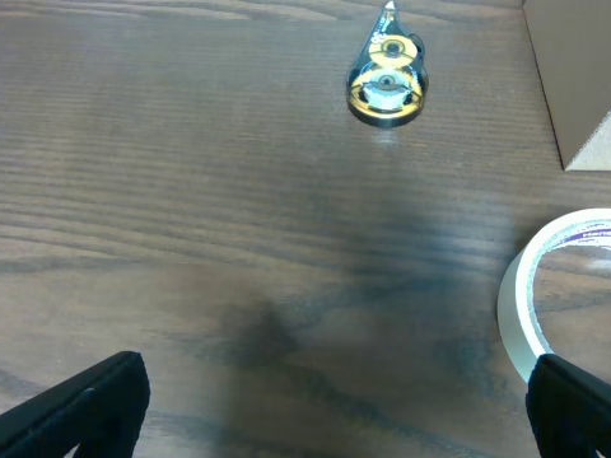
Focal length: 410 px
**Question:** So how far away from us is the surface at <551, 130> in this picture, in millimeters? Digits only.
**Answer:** 220

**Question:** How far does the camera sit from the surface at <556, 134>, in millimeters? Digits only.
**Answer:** 215

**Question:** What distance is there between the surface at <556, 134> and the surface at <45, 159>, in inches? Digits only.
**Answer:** 11.4

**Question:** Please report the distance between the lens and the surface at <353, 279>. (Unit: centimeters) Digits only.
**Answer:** 19.5

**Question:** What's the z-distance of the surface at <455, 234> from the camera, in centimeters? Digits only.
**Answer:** 19.9

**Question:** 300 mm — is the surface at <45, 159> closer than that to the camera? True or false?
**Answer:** True

